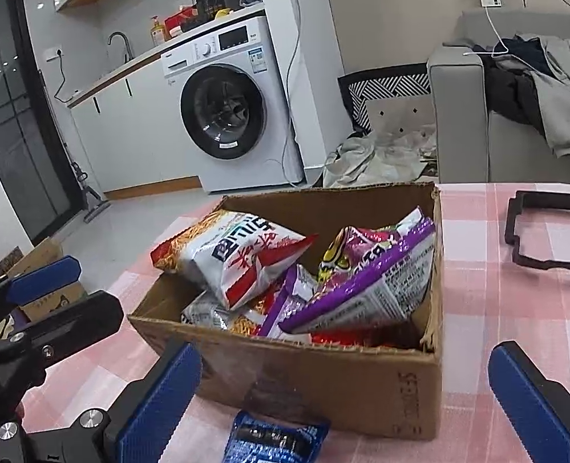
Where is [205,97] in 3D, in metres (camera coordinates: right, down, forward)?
(-0.417, -0.670, 1.647)

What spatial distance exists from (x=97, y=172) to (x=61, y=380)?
256.2 centimetres

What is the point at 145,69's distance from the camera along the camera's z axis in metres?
1.753

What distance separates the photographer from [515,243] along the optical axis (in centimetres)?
29.3

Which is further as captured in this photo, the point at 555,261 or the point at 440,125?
the point at 440,125

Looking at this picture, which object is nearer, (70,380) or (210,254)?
(210,254)

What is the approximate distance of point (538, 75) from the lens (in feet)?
2.938

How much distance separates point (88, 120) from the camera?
7.247 ft

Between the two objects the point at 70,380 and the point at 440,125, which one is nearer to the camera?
the point at 70,380

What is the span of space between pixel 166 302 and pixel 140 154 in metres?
2.181

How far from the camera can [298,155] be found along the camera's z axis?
1674 millimetres

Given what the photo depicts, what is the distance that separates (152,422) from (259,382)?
12.8 centimetres

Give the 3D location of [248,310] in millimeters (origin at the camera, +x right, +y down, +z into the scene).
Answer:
(-24, 50, 220)

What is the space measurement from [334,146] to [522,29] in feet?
3.749

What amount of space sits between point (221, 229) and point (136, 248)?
5.407 ft

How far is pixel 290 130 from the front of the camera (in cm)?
160.2

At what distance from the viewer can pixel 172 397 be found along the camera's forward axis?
90 mm

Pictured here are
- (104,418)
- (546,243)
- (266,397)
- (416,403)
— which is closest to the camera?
(104,418)

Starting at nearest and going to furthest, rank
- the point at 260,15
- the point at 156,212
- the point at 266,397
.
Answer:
1. the point at 266,397
2. the point at 260,15
3. the point at 156,212

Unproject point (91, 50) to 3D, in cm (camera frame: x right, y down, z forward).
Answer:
(-164.2, -145.9, 226.2)

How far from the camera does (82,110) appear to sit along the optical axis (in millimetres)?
2177

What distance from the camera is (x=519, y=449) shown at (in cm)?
15.0

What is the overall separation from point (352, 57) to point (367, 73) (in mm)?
137
